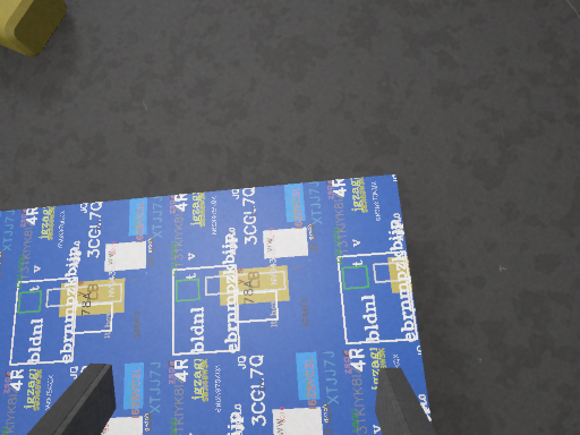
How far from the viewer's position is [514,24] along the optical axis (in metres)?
0.20

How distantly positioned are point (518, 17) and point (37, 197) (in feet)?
0.91

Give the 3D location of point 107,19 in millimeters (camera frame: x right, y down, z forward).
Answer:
(-111, -120, 222)

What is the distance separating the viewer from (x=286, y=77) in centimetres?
20.3

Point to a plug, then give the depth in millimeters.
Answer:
[30,24], 206 millimeters

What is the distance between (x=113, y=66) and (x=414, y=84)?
17.1 centimetres

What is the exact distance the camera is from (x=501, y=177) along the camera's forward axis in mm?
180

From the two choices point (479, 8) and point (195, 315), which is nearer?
point (195, 315)

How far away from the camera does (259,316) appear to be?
0.487 ft

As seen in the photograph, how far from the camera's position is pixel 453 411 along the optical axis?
6.27 inches

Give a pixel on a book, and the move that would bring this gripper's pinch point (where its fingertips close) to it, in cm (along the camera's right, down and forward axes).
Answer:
(212, 308), offset (-1.8, -1.6, 3.7)

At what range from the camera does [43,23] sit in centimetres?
21.3

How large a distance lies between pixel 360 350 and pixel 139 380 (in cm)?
8.9

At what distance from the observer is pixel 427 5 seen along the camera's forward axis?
0.20 metres

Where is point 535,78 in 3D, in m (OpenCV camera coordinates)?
(0.127, -0.072, 0.190)

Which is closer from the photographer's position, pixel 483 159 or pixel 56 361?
pixel 56 361

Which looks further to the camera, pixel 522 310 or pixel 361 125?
pixel 361 125

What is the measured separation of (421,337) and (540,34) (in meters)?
0.17

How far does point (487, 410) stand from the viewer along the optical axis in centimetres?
15.8
